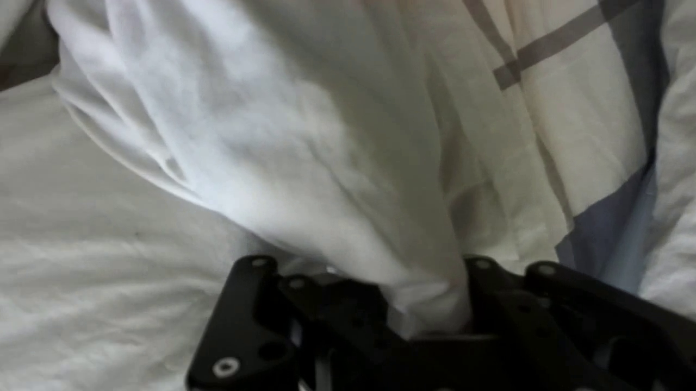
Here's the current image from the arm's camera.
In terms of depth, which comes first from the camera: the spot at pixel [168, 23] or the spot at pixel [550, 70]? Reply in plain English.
That's the spot at pixel [168, 23].
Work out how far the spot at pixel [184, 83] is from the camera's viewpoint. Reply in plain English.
It's roughly 11.4 centimeters from the lens.
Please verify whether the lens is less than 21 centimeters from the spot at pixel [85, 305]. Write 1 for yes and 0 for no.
1
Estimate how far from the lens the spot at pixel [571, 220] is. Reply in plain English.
That's 18.0 centimeters.
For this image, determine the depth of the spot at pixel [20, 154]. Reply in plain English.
12.4 centimeters.
